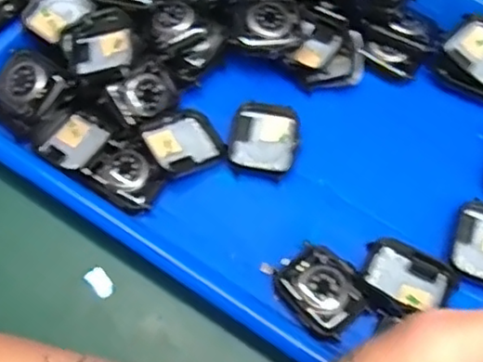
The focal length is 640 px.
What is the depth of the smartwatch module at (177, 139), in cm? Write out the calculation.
Edges: (152, 155), (212, 126)
Actual size ~ 3.8 cm
Size in pixels = sqrt((212 - 152)**2 + (155 - 126)**2) = 67 px
Depth = focal length * actual size / size in pixels = 640 * 3.8 / 67 = 36.3 cm
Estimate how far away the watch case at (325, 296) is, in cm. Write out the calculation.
Edges: (291, 259), (353, 321)
Actual size ~ 4.5 cm
Size in pixels = sqrt((353 - 291)**2 + (321 - 259)**2) = 88 px
Depth = focal length * actual size / size in pixels = 640 * 4.5 / 88 = 32.7 cm
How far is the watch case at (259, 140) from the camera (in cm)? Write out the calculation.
Edges: (266, 103), (266, 175)
Actual size ~ 4.2 cm
Size in pixels = 175 - 103 = 72 px
Depth = focal length * actual size / size in pixels = 640 * 4.2 / 72 = 37.3 cm
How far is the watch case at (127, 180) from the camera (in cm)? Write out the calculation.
Edges: (97, 153), (150, 208)
Actual size ~ 4.2 cm
Size in pixels = sqrt((150 - 97)**2 + (208 - 153)**2) = 76 px
Depth = focal length * actual size / size in pixels = 640 * 4.2 / 76 = 35.4 cm
